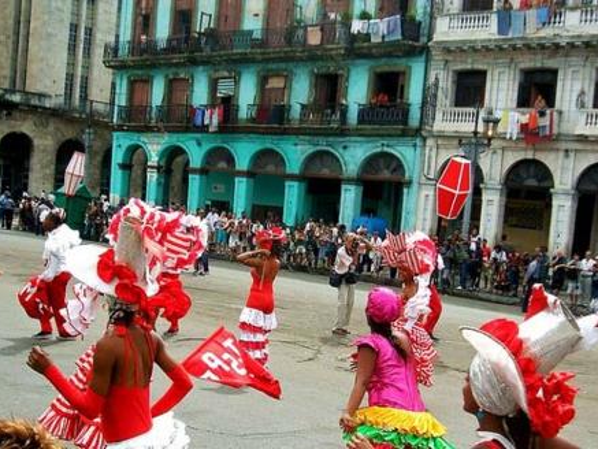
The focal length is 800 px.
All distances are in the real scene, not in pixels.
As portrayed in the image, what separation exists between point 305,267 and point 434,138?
6.27 meters

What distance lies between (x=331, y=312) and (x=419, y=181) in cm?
1289

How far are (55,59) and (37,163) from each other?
859 cm

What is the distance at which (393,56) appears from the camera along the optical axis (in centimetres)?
2865

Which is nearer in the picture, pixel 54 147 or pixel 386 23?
pixel 386 23

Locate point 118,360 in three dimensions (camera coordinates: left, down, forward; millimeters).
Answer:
(889, 671, 3994)

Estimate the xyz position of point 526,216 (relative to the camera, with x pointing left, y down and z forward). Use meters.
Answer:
(-7.87, -0.26, 27.48)

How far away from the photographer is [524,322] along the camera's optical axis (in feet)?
10.5

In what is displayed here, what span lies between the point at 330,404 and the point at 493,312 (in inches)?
464

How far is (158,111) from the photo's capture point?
3674 centimetres

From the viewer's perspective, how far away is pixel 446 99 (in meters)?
27.3

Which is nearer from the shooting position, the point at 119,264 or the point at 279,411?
the point at 119,264

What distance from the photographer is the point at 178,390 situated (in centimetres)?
423

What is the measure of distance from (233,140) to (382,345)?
96.7 ft

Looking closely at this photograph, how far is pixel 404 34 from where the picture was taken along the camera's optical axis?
28119mm

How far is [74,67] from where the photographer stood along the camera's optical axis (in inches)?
2142

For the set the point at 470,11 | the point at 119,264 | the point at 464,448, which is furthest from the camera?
the point at 470,11

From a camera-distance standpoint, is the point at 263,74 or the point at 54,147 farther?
the point at 54,147

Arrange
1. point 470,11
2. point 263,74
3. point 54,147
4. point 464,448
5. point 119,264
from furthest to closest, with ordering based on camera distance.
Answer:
point 54,147
point 263,74
point 470,11
point 464,448
point 119,264

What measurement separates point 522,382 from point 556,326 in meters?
0.30

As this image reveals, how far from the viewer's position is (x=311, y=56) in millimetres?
30773

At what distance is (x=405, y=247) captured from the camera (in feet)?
30.1

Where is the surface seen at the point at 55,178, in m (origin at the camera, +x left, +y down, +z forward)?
(15.02, -2.83, 50.17)
